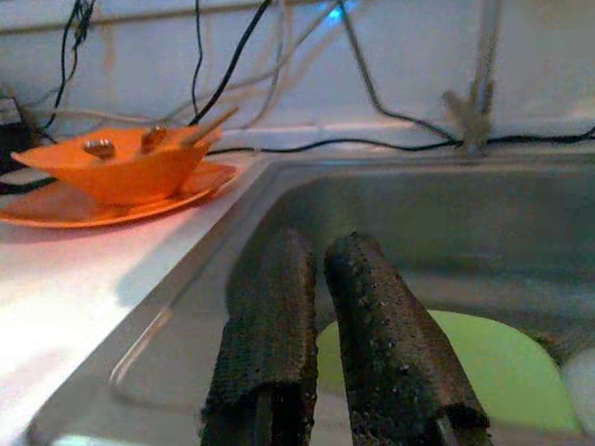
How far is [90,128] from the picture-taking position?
0.592 m

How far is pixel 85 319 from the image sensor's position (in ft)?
0.683

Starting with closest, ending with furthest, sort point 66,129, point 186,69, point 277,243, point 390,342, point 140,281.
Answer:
1. point 390,342
2. point 277,243
3. point 140,281
4. point 186,69
5. point 66,129

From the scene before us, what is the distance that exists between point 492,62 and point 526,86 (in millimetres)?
87

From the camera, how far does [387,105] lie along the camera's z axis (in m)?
0.506

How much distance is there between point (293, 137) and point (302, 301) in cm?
49.3

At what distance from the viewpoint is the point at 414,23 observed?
17.99 inches

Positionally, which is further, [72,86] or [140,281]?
[72,86]

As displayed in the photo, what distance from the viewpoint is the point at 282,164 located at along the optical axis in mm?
482

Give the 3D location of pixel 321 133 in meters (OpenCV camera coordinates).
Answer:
(0.033, -0.123, 0.537)

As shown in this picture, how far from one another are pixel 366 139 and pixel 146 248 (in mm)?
346

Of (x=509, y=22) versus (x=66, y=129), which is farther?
(x=66, y=129)

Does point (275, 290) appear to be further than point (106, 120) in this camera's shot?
No

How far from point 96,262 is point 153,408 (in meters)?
0.162

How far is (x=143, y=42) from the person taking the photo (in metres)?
0.525

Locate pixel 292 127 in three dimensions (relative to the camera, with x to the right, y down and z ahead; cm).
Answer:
(-0.9, -13.3, 54.6)

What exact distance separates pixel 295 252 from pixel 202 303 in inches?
5.76

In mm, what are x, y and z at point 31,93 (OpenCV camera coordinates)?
(-429, -200, 591)

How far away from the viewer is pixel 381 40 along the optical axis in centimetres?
47.0

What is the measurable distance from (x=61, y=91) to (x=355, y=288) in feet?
2.190

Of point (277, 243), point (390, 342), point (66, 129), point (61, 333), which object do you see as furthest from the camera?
point (66, 129)

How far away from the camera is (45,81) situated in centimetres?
57.8

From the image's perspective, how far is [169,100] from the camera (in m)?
0.548
